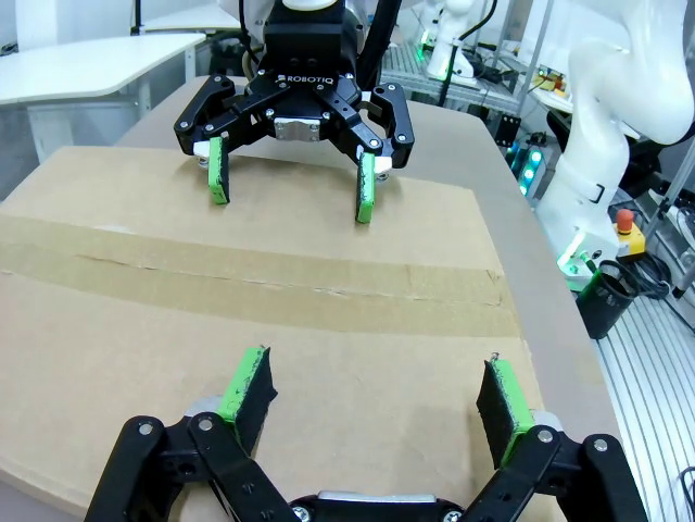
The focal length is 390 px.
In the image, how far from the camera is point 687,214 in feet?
2.280

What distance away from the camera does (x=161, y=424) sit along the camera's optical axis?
8.8cm

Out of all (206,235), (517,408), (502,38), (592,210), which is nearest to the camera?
(517,408)

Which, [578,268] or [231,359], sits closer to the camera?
[231,359]

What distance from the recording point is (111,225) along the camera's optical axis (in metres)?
0.202

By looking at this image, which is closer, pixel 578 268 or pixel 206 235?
pixel 206 235

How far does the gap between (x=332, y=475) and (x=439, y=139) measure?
0.582 metres

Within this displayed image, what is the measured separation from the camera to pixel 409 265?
20.9cm

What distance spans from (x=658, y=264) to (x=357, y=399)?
86.0cm

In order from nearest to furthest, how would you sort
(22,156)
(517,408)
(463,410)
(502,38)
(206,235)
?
(517,408), (463,410), (206,235), (22,156), (502,38)

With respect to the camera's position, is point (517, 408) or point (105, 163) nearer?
point (517, 408)

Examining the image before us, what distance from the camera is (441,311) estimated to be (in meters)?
0.187

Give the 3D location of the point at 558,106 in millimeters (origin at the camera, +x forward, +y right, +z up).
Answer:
(1396, 884, 674)

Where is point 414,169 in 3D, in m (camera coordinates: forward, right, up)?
(0.521, 0.090, 0.133)

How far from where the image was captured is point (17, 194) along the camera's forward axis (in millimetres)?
212

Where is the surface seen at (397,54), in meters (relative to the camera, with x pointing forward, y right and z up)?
(1.718, 0.242, 1.028)

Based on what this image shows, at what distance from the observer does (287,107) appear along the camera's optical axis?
0.813 ft

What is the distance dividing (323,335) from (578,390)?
0.831 ft

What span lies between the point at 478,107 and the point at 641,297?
1380 millimetres

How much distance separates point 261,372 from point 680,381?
2.331 ft

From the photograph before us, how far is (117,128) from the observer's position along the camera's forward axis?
1551mm

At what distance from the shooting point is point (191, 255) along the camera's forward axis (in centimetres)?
19.5

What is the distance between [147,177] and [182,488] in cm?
20.7
